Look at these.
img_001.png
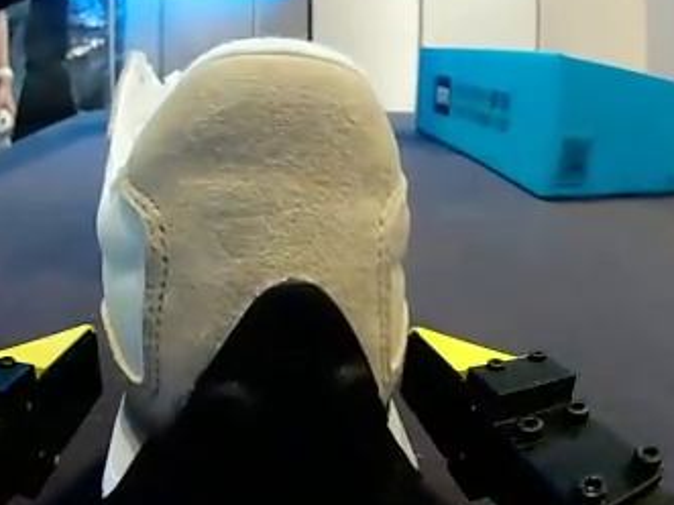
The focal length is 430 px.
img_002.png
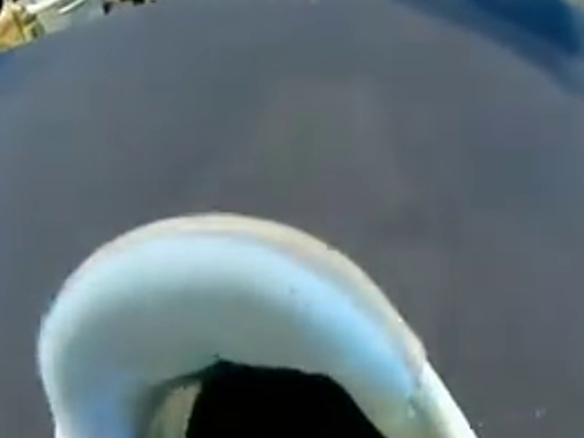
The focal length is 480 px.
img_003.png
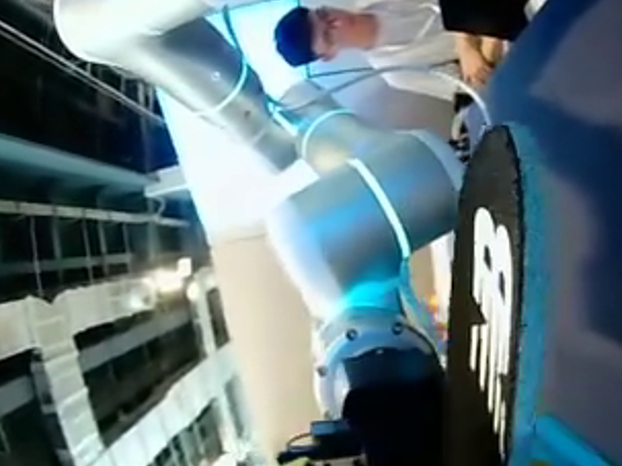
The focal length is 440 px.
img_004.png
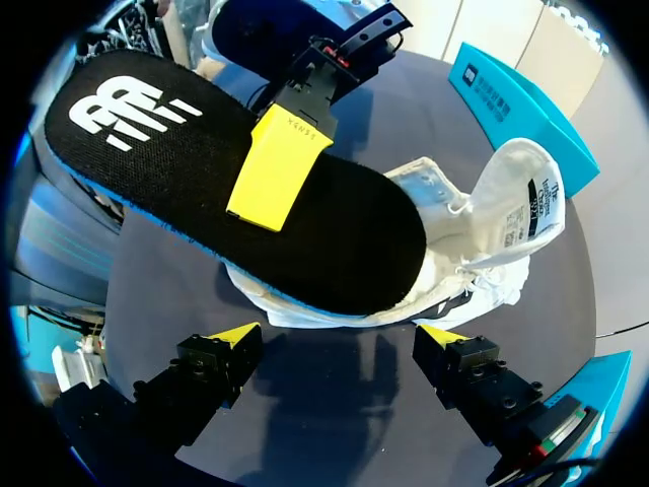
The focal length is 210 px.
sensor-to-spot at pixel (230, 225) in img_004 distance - 0.064 m.
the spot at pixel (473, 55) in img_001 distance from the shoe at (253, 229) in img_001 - 0.519 m.
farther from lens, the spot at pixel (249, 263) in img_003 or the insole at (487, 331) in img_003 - The spot at pixel (249, 263) in img_003.
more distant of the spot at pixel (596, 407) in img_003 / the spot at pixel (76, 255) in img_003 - The spot at pixel (76, 255) in img_003.
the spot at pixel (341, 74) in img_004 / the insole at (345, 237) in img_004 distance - 0.083 m.
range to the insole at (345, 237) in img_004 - 0.094 m.
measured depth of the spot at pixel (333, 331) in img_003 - 0.328 m.
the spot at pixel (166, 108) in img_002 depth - 0.243 m.
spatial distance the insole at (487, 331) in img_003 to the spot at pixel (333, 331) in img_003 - 0.244 m.
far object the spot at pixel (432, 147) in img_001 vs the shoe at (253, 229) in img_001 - The spot at pixel (432, 147) in img_001.
